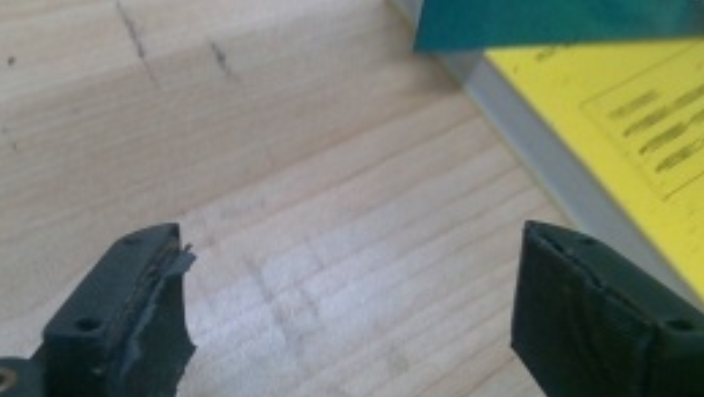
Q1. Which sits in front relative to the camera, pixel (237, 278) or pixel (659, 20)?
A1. pixel (237, 278)

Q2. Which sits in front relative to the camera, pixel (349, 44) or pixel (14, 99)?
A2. pixel (14, 99)

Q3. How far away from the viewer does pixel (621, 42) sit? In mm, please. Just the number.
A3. 191

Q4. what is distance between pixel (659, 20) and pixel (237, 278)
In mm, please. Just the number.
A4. 146

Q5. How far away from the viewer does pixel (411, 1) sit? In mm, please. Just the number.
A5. 194

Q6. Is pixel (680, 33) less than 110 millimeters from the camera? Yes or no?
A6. no

